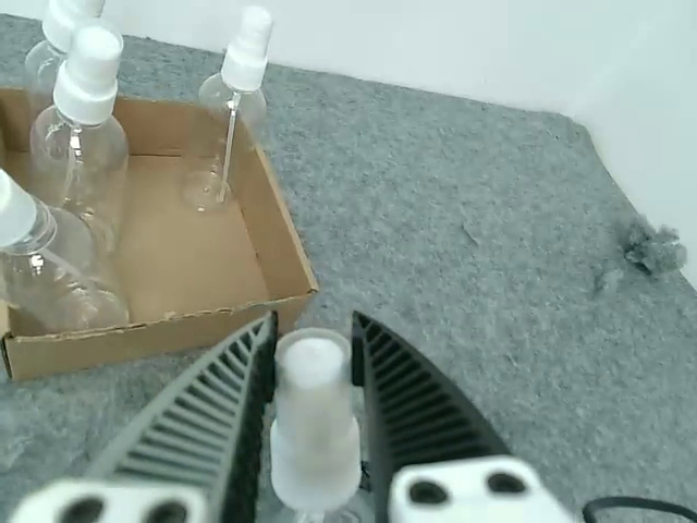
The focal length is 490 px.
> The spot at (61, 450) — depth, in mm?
306 millimeters from the camera.
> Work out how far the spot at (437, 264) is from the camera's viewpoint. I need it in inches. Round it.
20 inches.
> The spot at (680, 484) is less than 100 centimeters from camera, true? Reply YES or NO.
YES.
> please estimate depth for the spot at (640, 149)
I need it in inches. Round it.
Roughly 30 inches.
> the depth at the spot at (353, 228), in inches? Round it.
20 inches.
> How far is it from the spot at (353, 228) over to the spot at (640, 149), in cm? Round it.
It comes to 54 centimeters.
